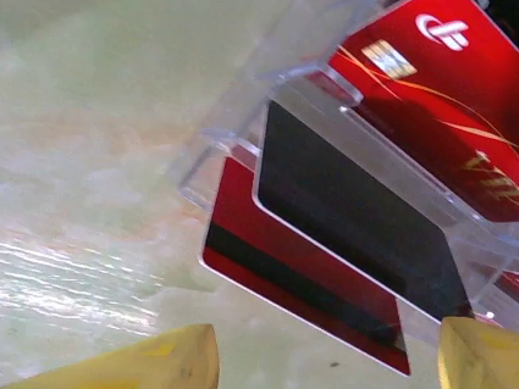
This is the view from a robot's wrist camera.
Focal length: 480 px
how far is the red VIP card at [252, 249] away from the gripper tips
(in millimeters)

58 millimeters

